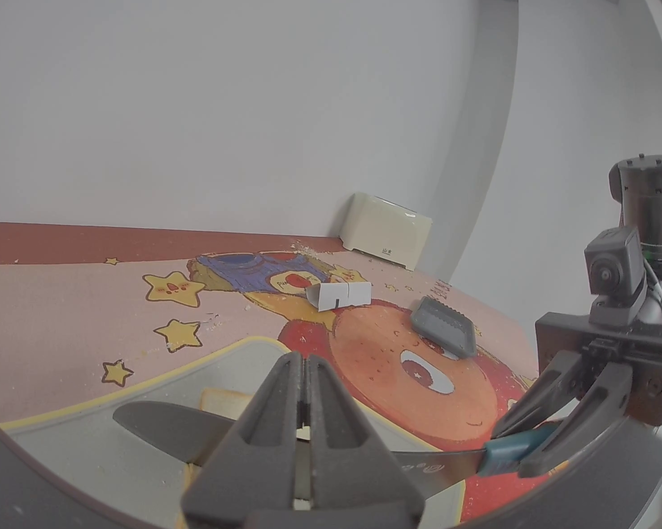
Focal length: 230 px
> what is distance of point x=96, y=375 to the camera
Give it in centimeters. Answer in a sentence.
Point x=96, y=375 lies at roughly 8.9 cm from the camera.
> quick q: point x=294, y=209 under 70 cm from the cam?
yes
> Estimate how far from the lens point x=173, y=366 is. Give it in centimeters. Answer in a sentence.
In camera coordinates, point x=173, y=366 has a depth of 12.7 cm.
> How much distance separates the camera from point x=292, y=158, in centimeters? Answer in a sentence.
Point x=292, y=158 has a depth from the camera of 43.9 cm.
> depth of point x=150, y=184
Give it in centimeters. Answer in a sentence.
The camera is separated from point x=150, y=184 by 25.2 cm.
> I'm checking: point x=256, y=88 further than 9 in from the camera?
yes
